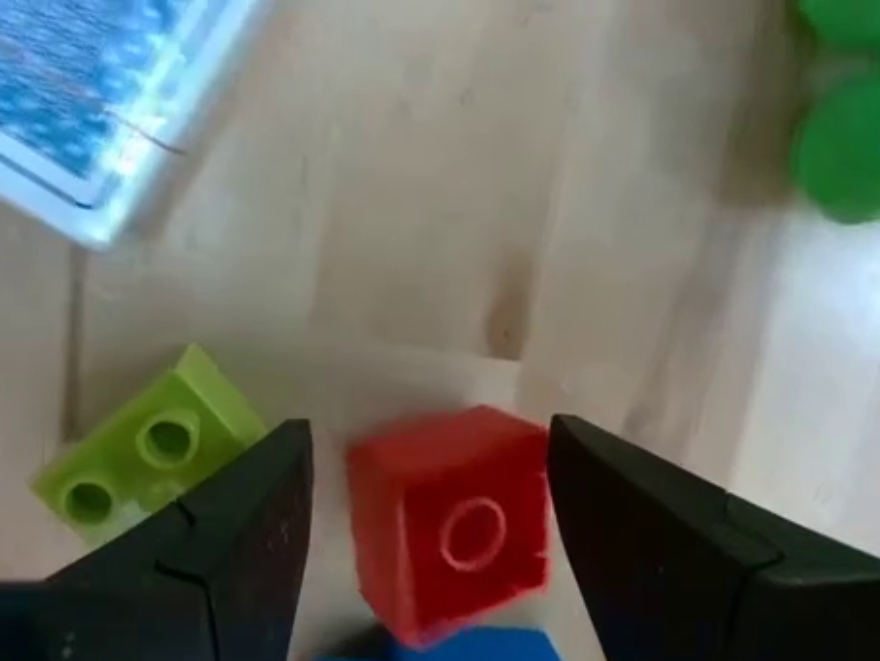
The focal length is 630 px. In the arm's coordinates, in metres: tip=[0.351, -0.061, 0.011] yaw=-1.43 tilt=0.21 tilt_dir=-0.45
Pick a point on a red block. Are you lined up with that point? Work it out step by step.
Red block: at (448, 483)
Where the gripper would land: (442, 452)
Offset right in the image: about 0.000 m
Offset up in the image: about -0.003 m
Image right, in the arm's axes = (cos(yaw), sin(yaw)) = (cos(-1.43), sin(-1.43)) = (0.140, -0.990)
Image up, in the arm's axes = (-sin(yaw), cos(yaw)) = (0.990, 0.140)
Move = offset right * image right + offset up * image up = 0.000 * (0.140, -0.990) + (-0.003) * (0.990, 0.140) = (-0.003, 0.000) m
Target = tip + move = (0.351, -0.061) + (-0.003, 0.000) = (0.348, -0.061) m
Distance to move = sqrt((-0.003)^2 + 0.000^2) = 0.003 m
Lined up (within 0.02 m)? 0.003 < 0.02, so yes
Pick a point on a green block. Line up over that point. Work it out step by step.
Green block: at (188, 425)
Where the gripper would land: (442, 452)
Offset right in the image: about -0.042 m
Offset up in the image: about 0.007 m
Image right, in the arm's axes = (cos(yaw), sin(yaw)) = (cos(-1.43), sin(-1.43)) = (0.140, -0.990)
Image up, in the arm's axes = (-sin(yaw), cos(yaw)) = (0.990, 0.140)
Move = offset right * image right + offset up * image up = -0.042 * (0.140, -0.990) + 0.007 * (0.990, 0.140) = (0.001, 0.043) m
Target = tip + move = (0.351, -0.061) + (0.001, 0.043) = (0.352, -0.018) m
Distance to move = sqrt(0.001^2 + 0.043^2) = 0.043 m
Lined up to begin with (within 0.02 m)? 0.043 >= 0.02, so no
